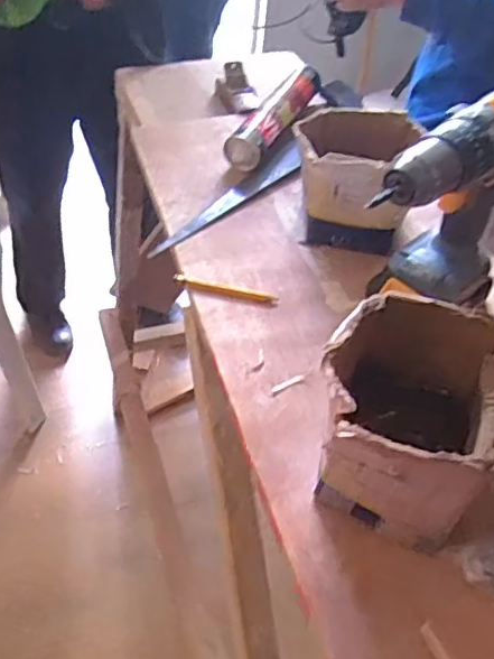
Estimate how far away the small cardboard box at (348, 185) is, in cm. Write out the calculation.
Endpoints: (359, 108), (359, 252)
Actual size ≈ 15.7 cm
Size in pixels = 252 - 108 = 144 px
Focal length ≈ 630 px
Depth = focal length · actual size / size in pixels = 630 · 15.7 / 144 = 68.7 cm
